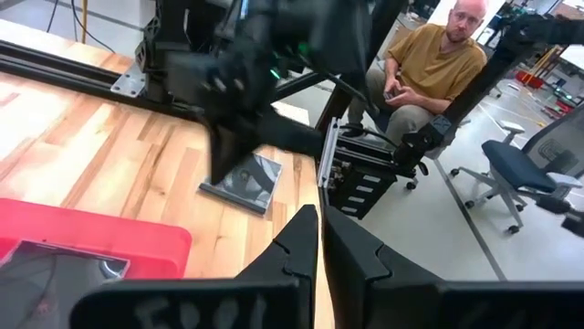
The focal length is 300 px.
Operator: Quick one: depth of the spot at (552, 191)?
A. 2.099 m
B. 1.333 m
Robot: A
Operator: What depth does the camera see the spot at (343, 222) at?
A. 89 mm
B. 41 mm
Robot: A
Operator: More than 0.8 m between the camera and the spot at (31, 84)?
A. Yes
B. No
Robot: B
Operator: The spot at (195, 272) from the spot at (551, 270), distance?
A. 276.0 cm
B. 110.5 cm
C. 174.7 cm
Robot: A
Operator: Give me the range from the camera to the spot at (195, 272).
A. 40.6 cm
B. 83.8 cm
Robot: A
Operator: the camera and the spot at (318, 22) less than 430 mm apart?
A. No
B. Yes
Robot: B
